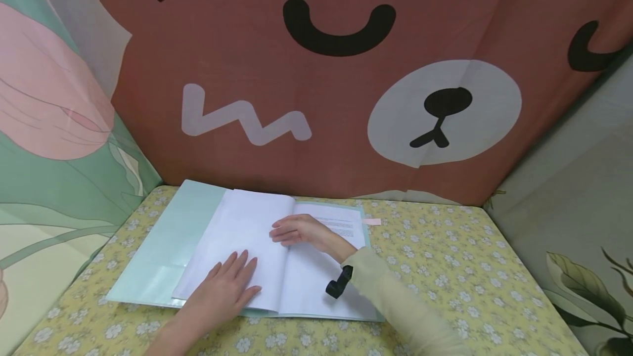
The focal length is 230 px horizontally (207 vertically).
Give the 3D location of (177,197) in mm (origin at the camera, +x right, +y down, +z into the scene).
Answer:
(-332, 52, 568)

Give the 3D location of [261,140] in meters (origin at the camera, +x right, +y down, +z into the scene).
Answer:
(-0.123, -0.097, 0.546)

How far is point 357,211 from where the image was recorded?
0.670 meters

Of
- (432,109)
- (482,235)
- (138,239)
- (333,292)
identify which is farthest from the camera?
(482,235)

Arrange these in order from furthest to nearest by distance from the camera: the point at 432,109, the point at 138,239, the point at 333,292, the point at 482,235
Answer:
the point at 482,235 > the point at 138,239 > the point at 432,109 > the point at 333,292

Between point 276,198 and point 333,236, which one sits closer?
point 333,236

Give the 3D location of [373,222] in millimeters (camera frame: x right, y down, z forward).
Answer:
(160, 132, 634)

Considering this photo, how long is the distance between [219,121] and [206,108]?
37 millimetres

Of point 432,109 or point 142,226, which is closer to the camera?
point 432,109

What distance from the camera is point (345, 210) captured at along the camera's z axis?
66.4cm

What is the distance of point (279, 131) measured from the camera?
53.0cm

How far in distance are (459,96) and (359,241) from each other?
1.400 feet

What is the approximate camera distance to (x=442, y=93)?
49.0 centimetres

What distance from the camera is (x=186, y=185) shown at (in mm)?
596

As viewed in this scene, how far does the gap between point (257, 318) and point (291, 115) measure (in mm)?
454

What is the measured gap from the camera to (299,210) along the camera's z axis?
2.082 feet

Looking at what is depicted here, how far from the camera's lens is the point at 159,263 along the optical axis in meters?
0.455

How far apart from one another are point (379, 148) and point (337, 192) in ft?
0.642

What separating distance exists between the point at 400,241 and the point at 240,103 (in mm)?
531

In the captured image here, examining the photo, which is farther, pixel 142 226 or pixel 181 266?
pixel 142 226

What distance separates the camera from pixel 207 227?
1.707 feet

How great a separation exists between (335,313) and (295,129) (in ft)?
1.403

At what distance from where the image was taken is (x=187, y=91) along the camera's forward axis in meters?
0.475
